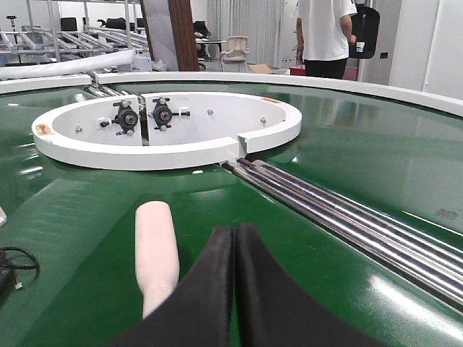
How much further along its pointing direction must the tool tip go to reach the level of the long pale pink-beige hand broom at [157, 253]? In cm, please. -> 16.7
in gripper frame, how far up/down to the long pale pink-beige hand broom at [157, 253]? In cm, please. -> down 12.0
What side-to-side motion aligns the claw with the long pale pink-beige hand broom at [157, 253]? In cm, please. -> left 6.6
